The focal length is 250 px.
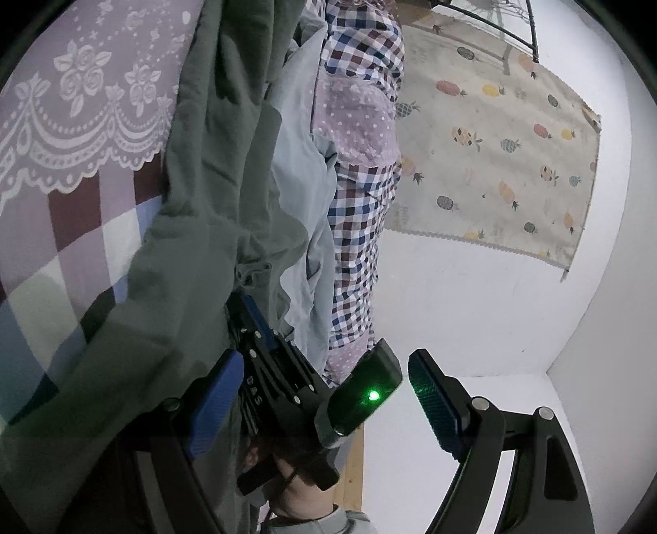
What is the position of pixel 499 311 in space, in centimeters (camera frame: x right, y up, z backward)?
(115.5, -17.0, -136.2)

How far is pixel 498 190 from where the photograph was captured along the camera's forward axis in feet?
3.19

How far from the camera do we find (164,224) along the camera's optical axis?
10.3 centimetres

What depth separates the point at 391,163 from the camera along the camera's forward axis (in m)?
0.62

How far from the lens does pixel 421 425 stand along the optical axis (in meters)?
1.37

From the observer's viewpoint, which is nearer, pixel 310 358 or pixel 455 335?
pixel 310 358

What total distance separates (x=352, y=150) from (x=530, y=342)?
2.01 meters

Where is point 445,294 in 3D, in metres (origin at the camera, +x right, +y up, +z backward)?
(0.698, -0.047, -1.329)

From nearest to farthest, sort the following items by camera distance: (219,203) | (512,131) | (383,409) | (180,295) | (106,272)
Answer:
(106,272) → (180,295) → (219,203) → (512,131) → (383,409)

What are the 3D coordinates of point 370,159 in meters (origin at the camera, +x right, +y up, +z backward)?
(0.114, 0.304, -0.551)

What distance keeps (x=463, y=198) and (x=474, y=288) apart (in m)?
0.54

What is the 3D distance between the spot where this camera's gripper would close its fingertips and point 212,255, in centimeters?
9.1

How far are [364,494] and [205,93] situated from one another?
1520 millimetres

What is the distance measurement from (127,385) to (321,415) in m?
0.12

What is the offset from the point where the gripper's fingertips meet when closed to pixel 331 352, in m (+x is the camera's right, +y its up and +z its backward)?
(0.031, -0.215, -0.805)

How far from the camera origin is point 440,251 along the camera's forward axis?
46.97 inches

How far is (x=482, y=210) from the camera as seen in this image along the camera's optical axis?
1.04 meters

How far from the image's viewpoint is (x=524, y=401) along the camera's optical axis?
1486mm

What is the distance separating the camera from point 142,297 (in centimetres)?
9.0

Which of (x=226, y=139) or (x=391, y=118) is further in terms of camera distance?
(x=391, y=118)

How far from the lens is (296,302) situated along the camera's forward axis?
54.5 cm

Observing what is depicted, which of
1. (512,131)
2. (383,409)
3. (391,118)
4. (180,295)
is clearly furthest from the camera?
(383,409)

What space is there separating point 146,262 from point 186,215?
37mm

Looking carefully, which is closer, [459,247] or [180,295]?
[180,295]

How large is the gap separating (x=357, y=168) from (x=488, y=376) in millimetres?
2036

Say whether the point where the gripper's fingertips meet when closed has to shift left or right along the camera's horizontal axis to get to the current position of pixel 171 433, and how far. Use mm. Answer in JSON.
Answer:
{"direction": "left", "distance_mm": 46}

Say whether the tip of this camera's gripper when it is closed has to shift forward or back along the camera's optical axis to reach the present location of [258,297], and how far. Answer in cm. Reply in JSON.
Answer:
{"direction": "forward", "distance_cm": 11.7}
